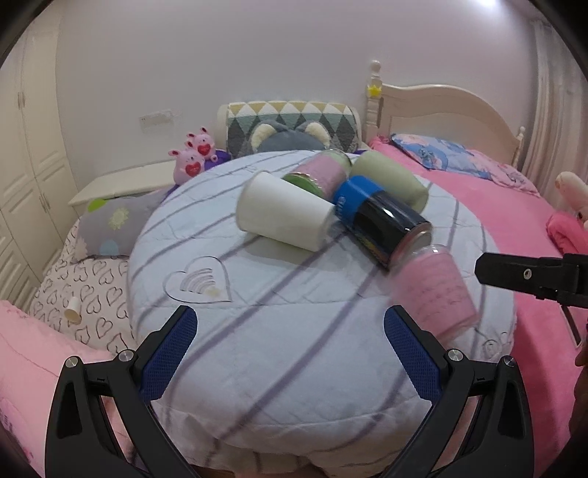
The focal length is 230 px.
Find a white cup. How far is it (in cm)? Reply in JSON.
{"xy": [274, 208], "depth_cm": 21.5}
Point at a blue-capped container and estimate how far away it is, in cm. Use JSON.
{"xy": [386, 226], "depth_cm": 20.1}
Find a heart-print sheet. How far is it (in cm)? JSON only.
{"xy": [99, 281], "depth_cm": 69.9}
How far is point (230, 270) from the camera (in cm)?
21.4
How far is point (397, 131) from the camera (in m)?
1.18
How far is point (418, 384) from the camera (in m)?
0.06
